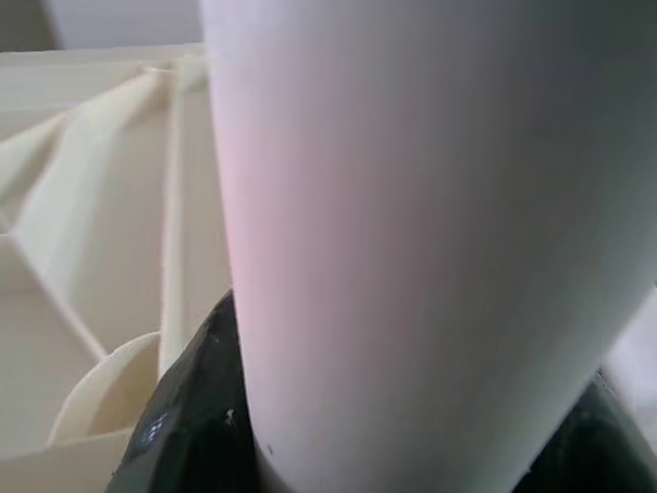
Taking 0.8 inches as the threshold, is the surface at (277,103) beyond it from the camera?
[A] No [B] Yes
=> [B] Yes
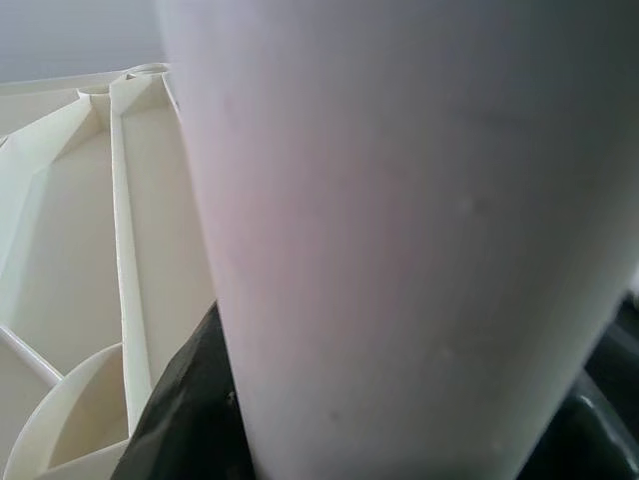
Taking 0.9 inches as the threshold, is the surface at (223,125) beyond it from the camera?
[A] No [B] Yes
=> [B] Yes
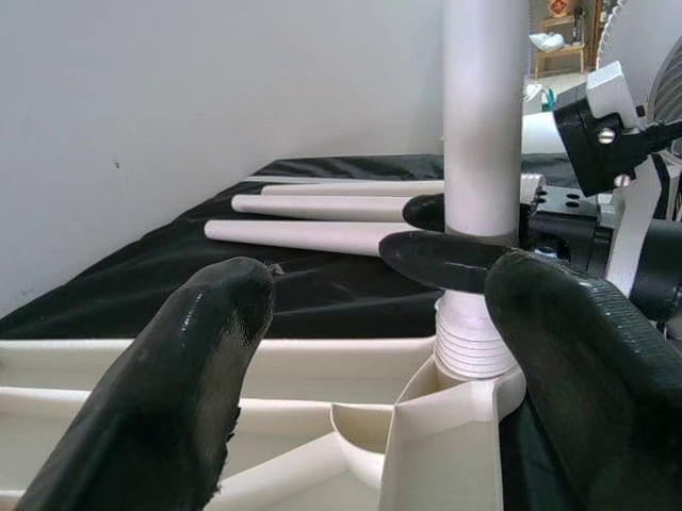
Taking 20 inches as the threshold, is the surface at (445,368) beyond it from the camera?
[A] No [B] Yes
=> [A] No
